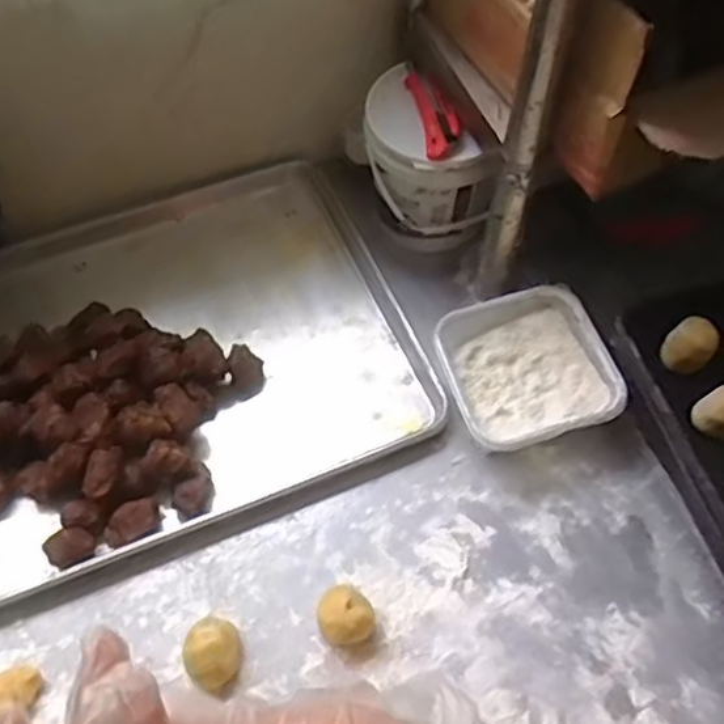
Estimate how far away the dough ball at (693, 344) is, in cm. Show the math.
Opposite edges: (712, 322), (667, 368)
Real size ≈ 6.2 cm
Apparent size = sqrt((712 - 667)^2 + (368 - 322)^2) = 64 px
Focal length ≈ 790 px
Depth = focal length * real size / apparent size = 790 * 6.2 / 64 = 76.5 cm
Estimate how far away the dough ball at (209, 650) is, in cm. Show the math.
Opposite edges: (213, 615), (213, 695)
Real size ≈ 6.9 cm
Apparent size = 695 - 615 = 80 px
Depth = focal length * real size / apparent size = 790 * 6.9 / 80 = 68.1 cm
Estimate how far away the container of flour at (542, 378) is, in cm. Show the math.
Opposite edges: (452, 396), (606, 347)
Real size ≈ 16.8 cm
Apparent size = sqrt((606 - 452)^2 + (396 - 347)^2) = 162 px
Depth = focal length * real size / apparent size = 790 * 16.8 / 162 = 81.9 cm
